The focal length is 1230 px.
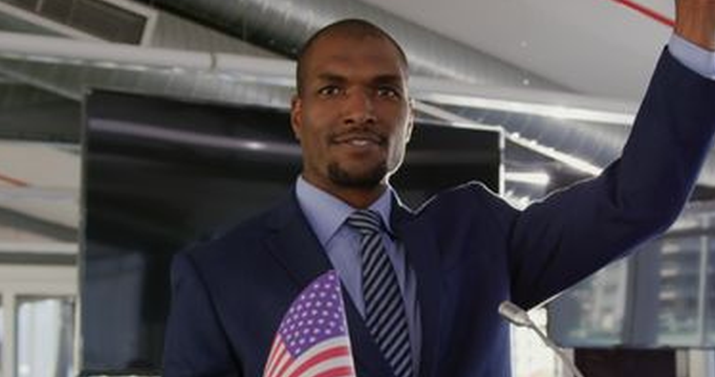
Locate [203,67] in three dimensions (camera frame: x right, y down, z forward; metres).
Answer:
(-0.63, -0.49, 5.09)

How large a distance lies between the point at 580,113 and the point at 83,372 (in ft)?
8.49

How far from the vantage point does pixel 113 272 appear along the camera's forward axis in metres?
5.11

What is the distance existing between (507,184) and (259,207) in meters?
2.73

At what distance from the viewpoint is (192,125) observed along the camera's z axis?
210 inches

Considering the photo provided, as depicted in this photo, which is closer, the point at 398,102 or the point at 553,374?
the point at 398,102

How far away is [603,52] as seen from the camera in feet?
23.8

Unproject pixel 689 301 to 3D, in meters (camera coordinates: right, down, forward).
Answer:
(2.08, 0.71, 7.57)

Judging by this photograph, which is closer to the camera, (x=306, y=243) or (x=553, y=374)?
(x=306, y=243)

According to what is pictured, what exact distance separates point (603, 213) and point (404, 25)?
538 cm

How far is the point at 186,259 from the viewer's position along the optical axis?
170 centimetres

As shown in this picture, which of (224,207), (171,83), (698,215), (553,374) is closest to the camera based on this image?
(224,207)

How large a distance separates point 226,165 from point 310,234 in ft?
12.2

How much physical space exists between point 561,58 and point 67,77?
2.90m

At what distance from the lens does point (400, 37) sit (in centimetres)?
681

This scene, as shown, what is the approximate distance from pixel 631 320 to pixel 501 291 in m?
5.97

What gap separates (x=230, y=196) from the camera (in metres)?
5.33

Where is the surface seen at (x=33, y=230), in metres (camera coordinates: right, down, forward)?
(-3.57, 0.47, 13.84)

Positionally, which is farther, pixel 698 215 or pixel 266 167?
pixel 698 215

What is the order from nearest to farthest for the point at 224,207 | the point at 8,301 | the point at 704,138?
1. the point at 704,138
2. the point at 224,207
3. the point at 8,301

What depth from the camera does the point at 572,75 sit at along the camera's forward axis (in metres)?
7.74

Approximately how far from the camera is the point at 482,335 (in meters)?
1.67

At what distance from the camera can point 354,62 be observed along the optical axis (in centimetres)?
166
